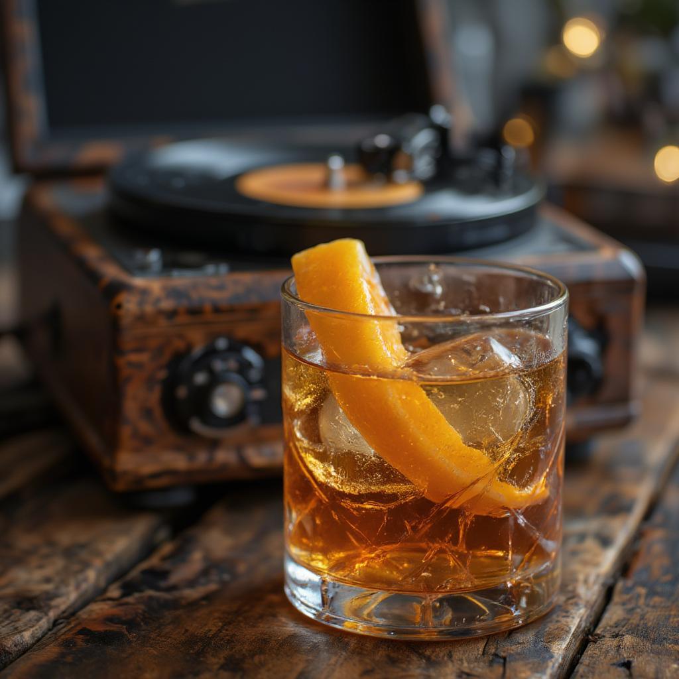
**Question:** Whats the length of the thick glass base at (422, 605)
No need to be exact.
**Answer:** 0.08 m

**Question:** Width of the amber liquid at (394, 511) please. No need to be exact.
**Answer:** 0.08 m

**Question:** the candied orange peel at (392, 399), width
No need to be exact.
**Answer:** 0.02 m

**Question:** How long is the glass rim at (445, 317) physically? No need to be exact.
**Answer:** 0.08 m

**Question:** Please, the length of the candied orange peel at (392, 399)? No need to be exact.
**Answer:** 0.09 m

